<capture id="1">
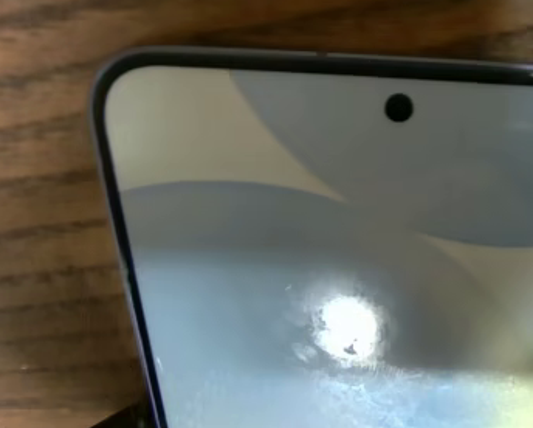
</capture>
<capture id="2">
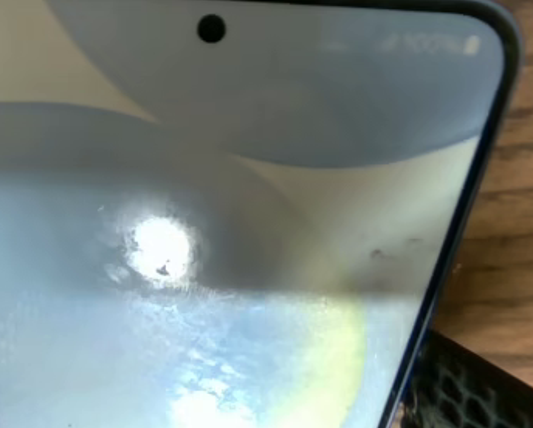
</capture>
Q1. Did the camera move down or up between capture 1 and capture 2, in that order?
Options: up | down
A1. down

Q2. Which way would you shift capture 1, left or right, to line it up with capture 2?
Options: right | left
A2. left

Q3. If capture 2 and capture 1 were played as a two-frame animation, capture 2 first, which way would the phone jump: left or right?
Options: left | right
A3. right

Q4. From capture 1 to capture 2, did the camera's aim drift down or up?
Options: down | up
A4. down

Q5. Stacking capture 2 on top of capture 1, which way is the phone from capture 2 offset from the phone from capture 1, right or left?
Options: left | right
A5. left

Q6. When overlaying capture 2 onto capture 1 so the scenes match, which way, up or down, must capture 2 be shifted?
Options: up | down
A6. down

